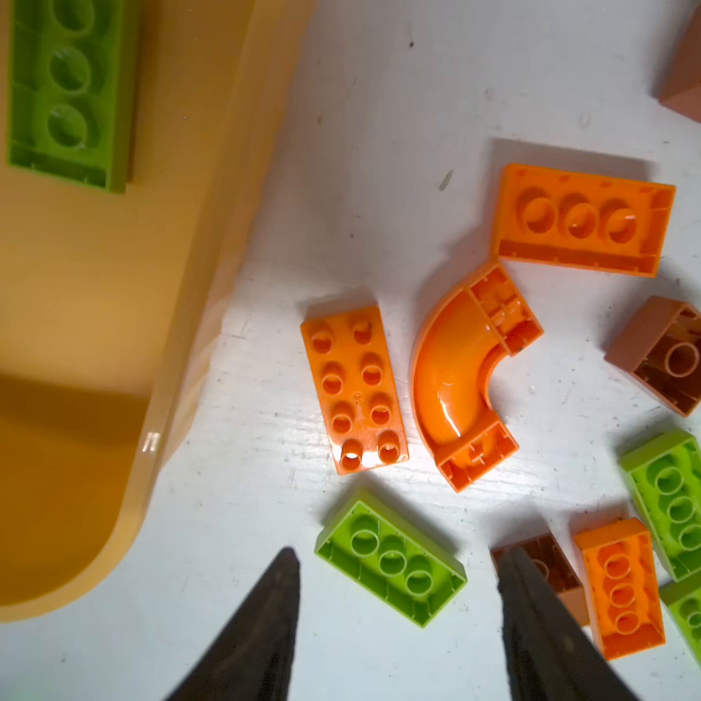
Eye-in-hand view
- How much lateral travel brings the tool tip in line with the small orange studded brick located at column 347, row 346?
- The arm's lateral step to align the jaws with the small orange studded brick located at column 347, row 346 is 1.8 centimetres to the left.
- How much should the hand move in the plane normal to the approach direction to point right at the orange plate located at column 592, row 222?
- In the gripper's frame, pointing the fingers straight at the orange plate located at column 592, row 222 calls for a shift of 7.6 centimetres to the right and 5.8 centimetres up.
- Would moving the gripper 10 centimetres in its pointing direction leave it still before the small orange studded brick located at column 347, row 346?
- No.
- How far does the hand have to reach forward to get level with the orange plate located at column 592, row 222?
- To be level with the orange plate located at column 592, row 222, the gripper must still advance 8.9 centimetres.
